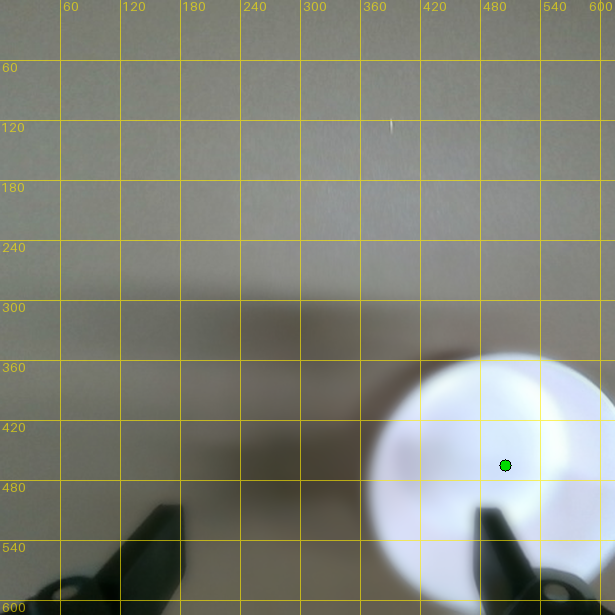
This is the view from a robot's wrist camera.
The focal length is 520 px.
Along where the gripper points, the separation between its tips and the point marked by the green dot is 4 inches.
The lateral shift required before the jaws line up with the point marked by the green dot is 3 inches to the right.
